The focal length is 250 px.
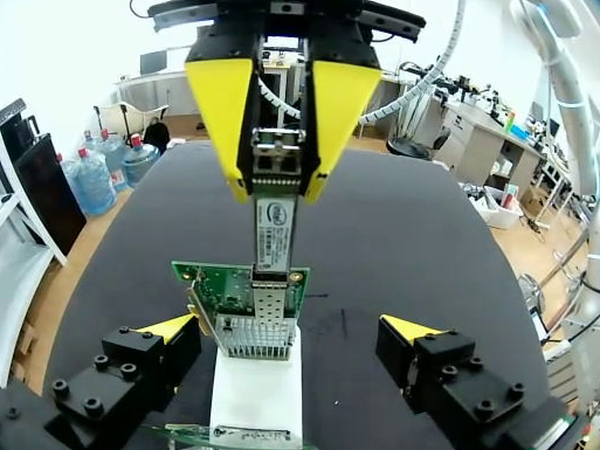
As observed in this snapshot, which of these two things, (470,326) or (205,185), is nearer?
(470,326)

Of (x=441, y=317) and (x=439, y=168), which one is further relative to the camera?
(x=439, y=168)

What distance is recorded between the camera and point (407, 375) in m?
0.07

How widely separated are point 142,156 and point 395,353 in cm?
154.8

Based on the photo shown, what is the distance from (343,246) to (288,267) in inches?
8.97

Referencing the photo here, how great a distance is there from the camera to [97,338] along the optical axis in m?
0.18

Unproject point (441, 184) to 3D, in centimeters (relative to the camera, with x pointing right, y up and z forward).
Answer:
(32.3, 9.4, 49.0)

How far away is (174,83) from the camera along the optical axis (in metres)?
2.34

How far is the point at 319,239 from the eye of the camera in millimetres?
334

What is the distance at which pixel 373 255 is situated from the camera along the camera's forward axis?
1.058 feet

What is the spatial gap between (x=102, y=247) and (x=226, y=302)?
290 mm

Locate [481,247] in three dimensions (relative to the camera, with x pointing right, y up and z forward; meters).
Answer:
(0.329, -0.038, 0.356)

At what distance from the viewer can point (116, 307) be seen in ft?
0.72

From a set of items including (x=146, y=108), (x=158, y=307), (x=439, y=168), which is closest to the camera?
(x=158, y=307)

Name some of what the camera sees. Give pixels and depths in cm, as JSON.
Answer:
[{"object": "optical module", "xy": [274, 225], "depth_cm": 9.8}, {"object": "green network card", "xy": [242, 291], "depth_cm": 12.3}]

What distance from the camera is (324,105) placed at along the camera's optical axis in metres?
0.09

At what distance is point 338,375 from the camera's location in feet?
0.67

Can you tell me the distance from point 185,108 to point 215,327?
319.3cm
